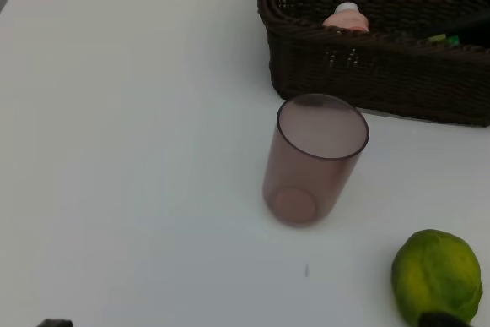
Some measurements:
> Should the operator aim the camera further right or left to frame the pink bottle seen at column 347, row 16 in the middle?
right
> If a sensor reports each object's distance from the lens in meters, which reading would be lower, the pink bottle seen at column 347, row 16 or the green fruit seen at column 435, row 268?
the green fruit
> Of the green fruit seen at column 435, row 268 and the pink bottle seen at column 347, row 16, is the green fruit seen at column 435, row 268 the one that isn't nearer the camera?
no
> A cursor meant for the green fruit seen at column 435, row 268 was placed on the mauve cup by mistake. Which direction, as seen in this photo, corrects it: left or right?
right
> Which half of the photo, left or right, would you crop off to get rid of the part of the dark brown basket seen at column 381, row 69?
right
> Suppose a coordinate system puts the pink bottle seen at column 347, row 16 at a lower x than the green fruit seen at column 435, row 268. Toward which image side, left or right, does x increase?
right
